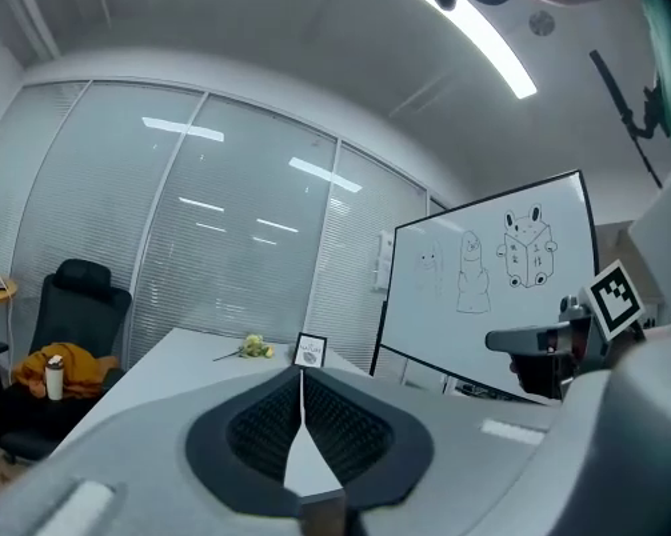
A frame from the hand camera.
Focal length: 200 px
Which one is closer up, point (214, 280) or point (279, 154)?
Point (214, 280).

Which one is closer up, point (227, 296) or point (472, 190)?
Point (227, 296).

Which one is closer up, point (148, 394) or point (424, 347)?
Point (148, 394).

